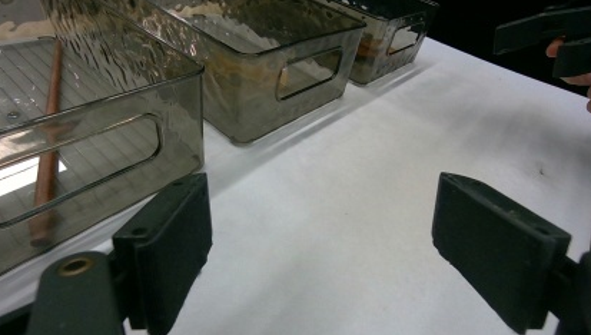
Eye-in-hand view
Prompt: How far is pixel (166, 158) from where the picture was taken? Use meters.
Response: around 0.189 meters

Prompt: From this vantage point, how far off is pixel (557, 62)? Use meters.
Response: around 0.220 meters

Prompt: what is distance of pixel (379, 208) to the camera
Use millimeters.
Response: around 225 millimeters

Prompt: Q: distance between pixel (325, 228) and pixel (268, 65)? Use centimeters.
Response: around 11.7 centimeters

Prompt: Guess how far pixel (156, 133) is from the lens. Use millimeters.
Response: around 177 millimeters

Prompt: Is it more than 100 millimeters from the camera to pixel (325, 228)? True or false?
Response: true

